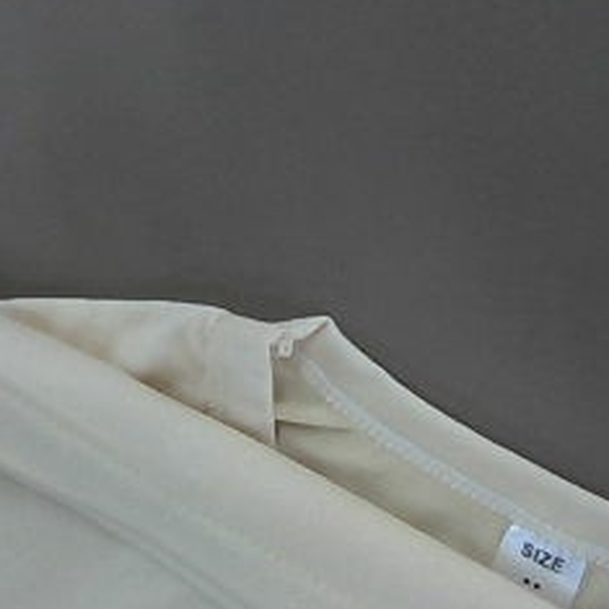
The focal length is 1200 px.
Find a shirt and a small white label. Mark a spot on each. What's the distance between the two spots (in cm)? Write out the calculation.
Shirt: pixel (19, 555), depth ≈ 33.1 cm
Small white label: pixel (537, 563), depth ≈ 28.6 cm
Offset in the image plane ≈ 13.6 cm
Depth offset = 33.1 - 28.6 = 4.5 cm
Distance = √(offset in the image plane² + depth offset²) = √(13.6² + 4.5²) = 14.3 cm
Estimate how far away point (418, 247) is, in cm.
29.7
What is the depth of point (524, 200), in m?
0.288
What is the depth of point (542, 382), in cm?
28.8
